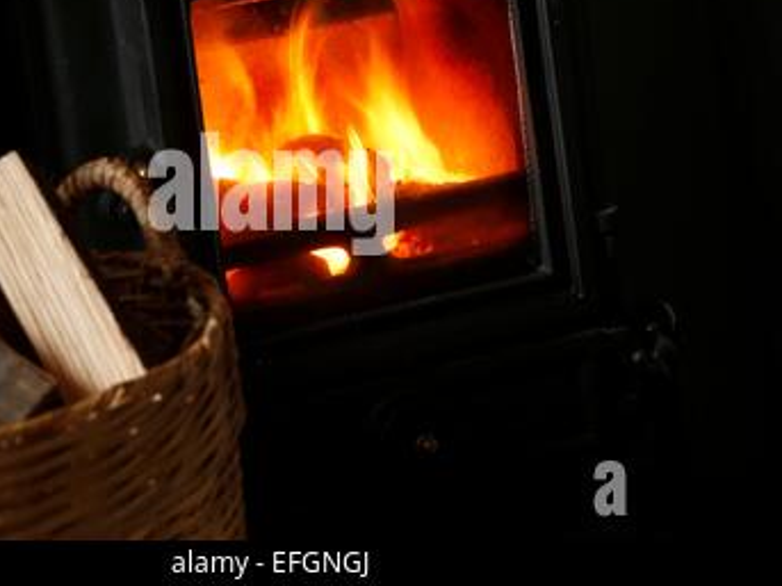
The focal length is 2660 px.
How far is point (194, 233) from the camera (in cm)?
200.3
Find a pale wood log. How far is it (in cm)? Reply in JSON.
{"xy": [46, 279], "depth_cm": 171.3}
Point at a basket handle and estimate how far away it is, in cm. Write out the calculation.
Pixel: (124, 190)
Edges: (80, 167), (181, 247)
Size in pixels = √((181 - 80)² + (247 - 167)²) = 129 px
Physical size ≈ 8.9 cm
Distance from the camera = focal length × physical size / size in pixels = 2660 × 8.9 / 129 = 183.5 cm
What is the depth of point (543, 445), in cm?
211.9
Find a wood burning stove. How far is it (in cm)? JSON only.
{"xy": [331, 76], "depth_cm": 205.2}
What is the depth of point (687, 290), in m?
2.387
